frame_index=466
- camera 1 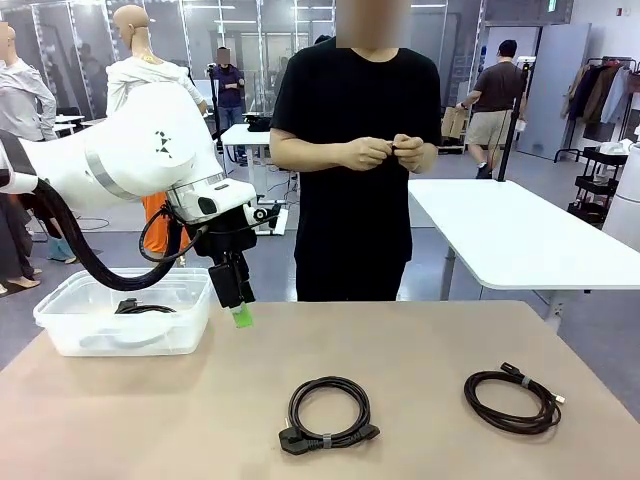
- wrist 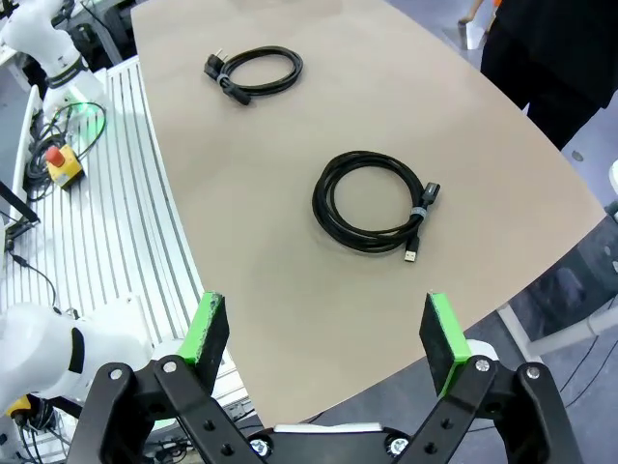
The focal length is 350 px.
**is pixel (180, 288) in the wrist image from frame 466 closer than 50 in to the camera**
yep

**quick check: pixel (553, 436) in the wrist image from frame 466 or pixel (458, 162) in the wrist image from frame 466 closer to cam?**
pixel (553, 436) in the wrist image from frame 466

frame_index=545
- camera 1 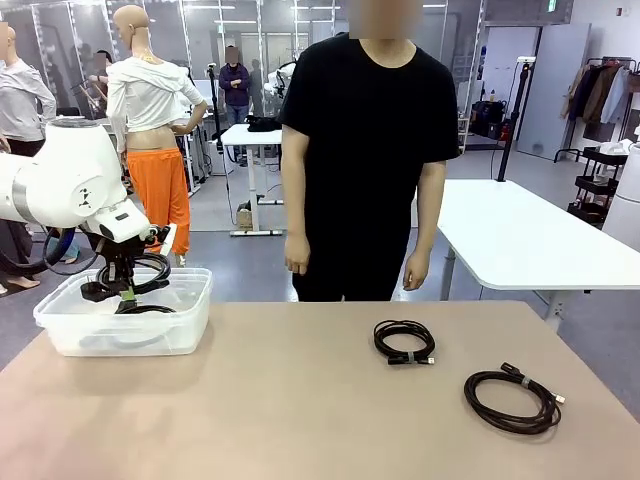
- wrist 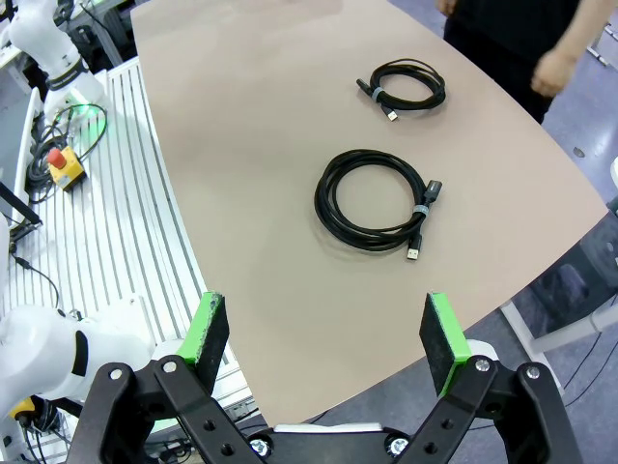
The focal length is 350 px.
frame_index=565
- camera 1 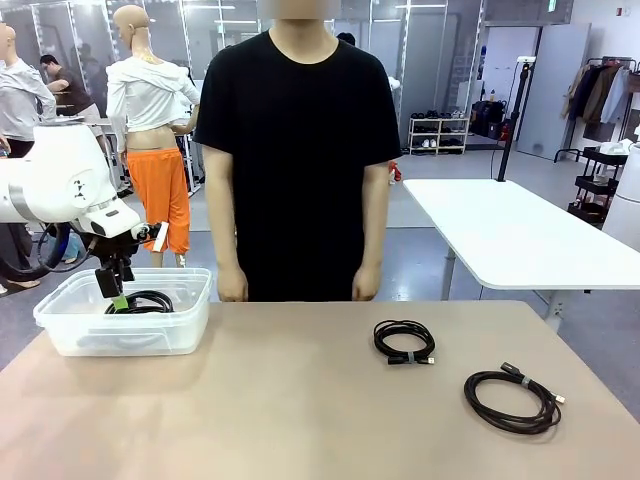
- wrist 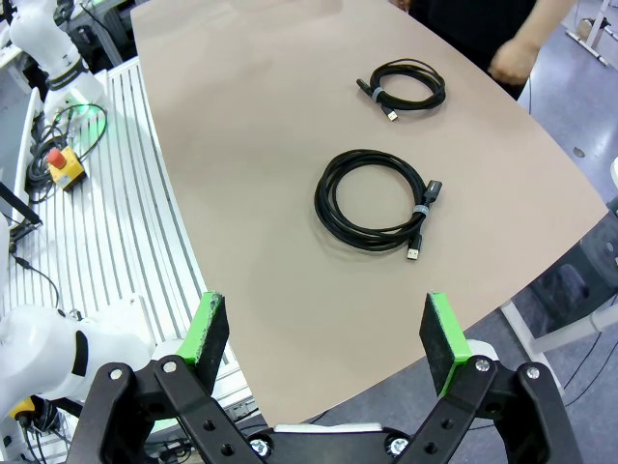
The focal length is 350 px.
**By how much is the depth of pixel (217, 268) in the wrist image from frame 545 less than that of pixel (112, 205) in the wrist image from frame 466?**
9.4 in

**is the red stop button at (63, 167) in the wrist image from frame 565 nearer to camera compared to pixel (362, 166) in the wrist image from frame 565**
nope

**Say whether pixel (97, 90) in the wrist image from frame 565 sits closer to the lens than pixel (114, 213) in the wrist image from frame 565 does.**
nope

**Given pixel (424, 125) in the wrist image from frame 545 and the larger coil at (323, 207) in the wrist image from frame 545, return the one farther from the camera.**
pixel (424, 125) in the wrist image from frame 545

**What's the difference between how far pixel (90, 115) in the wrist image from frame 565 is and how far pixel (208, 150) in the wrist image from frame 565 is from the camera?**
11.6 in

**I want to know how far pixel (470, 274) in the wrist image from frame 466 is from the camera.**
15.9 in

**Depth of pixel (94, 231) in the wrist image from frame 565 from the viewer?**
25.6 in

